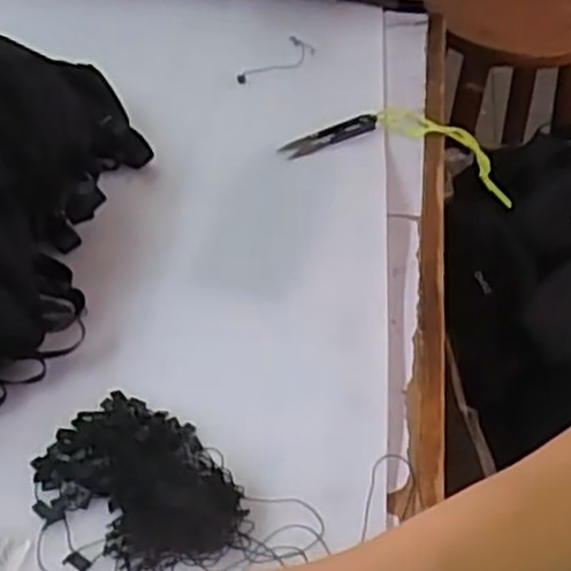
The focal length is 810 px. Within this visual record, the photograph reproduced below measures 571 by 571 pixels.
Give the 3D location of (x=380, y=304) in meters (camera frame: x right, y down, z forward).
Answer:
(0.069, 0.015, 0.586)

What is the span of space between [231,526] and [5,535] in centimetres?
12.4

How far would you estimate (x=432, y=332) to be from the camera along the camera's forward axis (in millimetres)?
571

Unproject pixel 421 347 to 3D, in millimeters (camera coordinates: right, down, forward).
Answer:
(95, 44, 558)

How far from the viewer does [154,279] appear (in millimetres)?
583

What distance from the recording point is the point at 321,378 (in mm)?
540

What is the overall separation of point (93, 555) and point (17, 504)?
57 millimetres

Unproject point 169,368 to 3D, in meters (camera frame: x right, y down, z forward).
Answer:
(-0.075, 0.056, 0.535)

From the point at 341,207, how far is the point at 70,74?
0.24 m

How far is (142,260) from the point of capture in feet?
1.95

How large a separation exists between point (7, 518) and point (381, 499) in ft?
0.69

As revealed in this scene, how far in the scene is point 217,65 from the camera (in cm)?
94.4

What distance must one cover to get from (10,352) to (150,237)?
5.70 inches

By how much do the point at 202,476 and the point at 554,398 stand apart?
1.473 feet

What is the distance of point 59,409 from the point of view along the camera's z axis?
1.681 feet

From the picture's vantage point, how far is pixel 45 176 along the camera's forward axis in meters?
0.56

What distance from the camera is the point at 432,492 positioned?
0.47 metres

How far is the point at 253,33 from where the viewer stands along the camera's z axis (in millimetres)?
909
